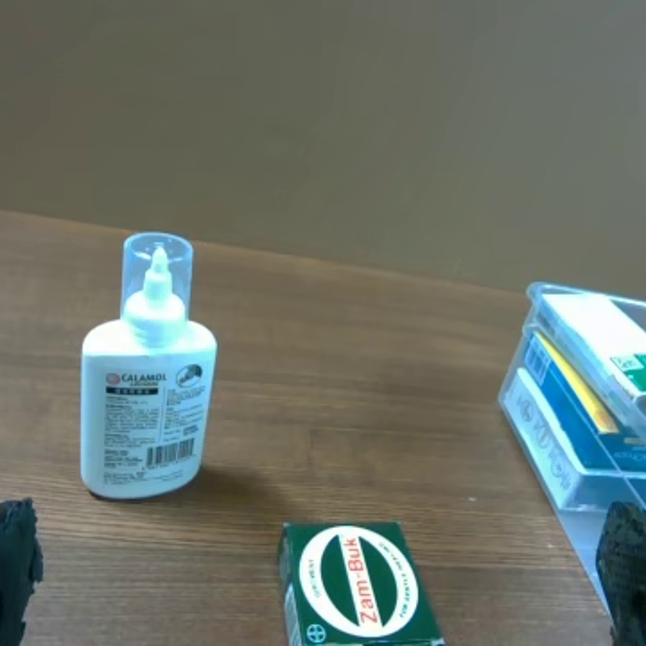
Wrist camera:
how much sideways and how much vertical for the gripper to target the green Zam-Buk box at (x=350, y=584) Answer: 1.4 centimetres right, 14.8 centimetres down
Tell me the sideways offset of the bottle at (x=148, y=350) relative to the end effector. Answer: 7.8 centimetres left
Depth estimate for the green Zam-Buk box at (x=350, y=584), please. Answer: 26.2 centimetres
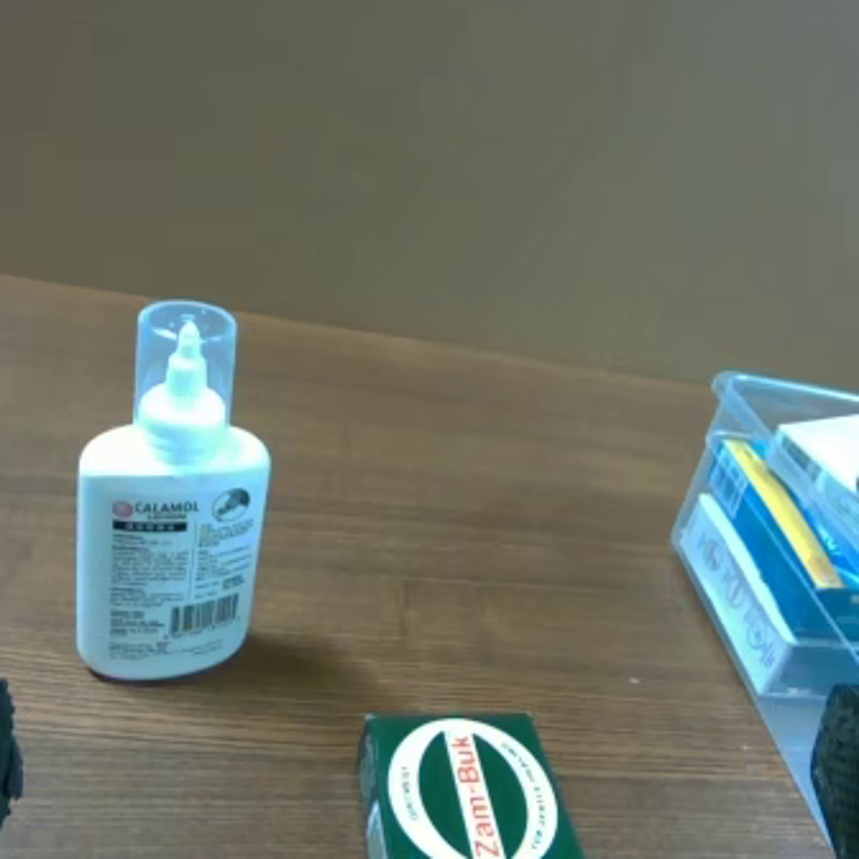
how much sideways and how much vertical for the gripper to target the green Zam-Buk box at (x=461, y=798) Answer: 1.4 centimetres right, 14.8 centimetres down
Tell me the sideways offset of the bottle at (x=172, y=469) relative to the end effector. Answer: 7.8 centimetres left
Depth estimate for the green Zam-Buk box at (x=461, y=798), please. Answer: 26.3 centimetres
